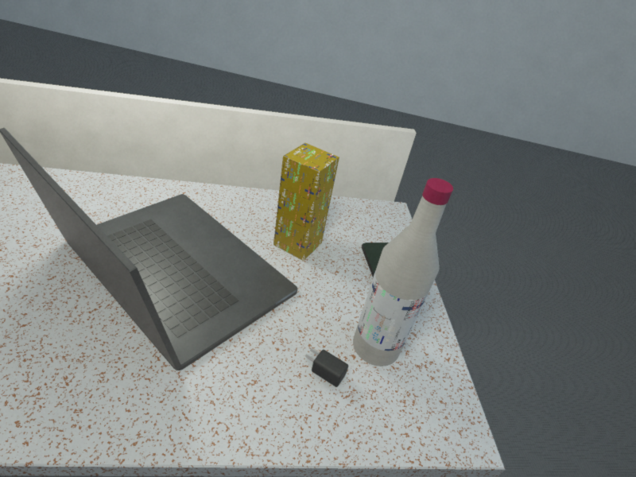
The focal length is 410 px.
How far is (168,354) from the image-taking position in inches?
20.82

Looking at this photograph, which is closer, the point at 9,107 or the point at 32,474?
the point at 32,474

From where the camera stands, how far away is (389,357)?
615mm

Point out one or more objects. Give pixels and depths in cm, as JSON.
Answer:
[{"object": "plug", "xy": [328, 366], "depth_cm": 57.9}, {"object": "bottle", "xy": [402, 281], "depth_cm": 51.4}, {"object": "laptop", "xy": [172, 265], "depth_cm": 70.5}, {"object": "box", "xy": [304, 199], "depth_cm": 70.3}]

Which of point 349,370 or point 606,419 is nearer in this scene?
point 349,370

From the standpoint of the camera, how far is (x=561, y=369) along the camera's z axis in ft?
5.105

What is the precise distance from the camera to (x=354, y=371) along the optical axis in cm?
61.3

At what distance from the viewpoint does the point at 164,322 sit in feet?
2.015

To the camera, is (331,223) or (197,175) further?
(197,175)

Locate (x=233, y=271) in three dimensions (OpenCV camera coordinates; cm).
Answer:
(-14.6, 5.7, 71.6)

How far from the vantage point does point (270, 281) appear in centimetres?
71.2

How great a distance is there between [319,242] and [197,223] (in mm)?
240

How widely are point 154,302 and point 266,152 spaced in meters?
0.498

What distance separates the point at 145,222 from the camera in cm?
77.7

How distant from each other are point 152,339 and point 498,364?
1.348 m

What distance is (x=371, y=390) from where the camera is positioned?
1.947 feet

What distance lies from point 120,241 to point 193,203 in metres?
0.168

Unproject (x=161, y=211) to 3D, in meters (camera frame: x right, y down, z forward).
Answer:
(-0.306, -0.054, 0.812)
